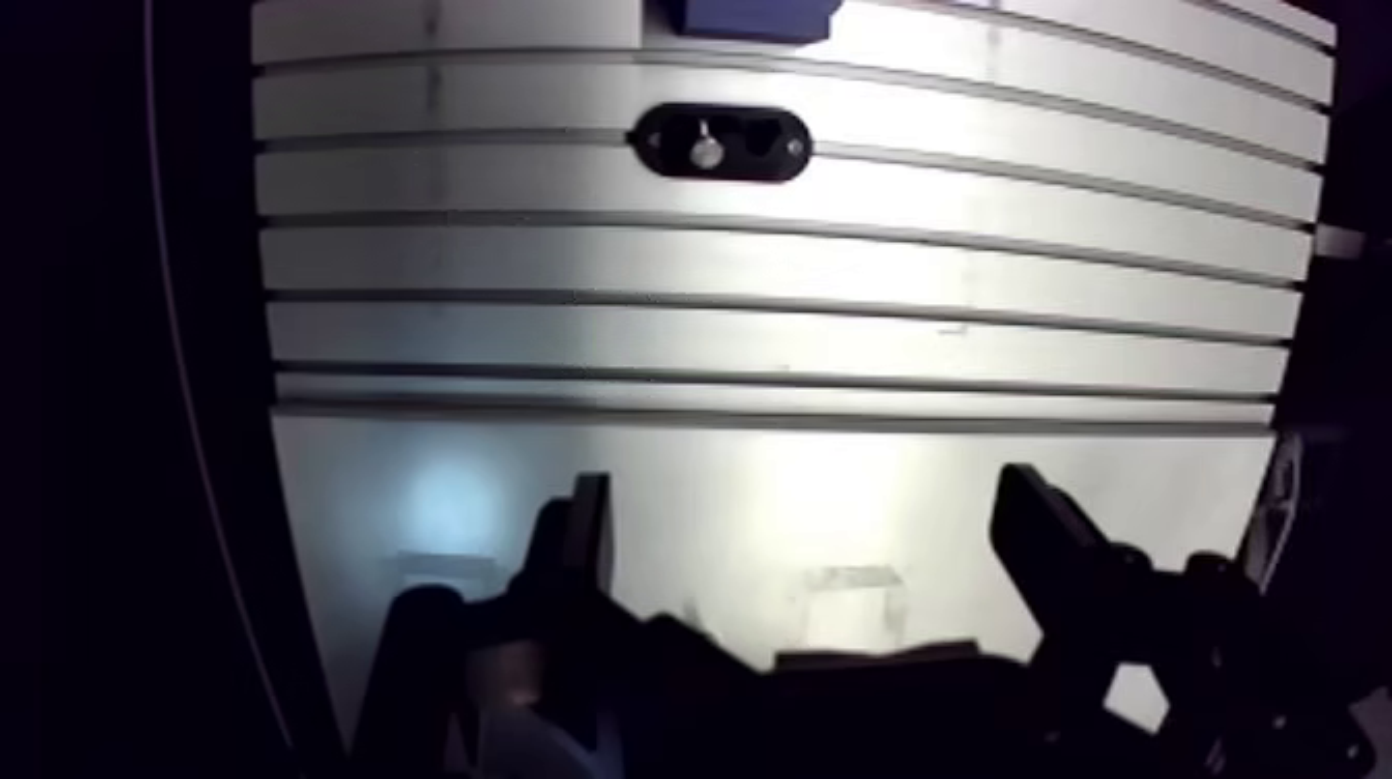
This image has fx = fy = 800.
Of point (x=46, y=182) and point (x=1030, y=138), point (x=46, y=182) is higher.
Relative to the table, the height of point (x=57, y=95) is 7.5 cm.
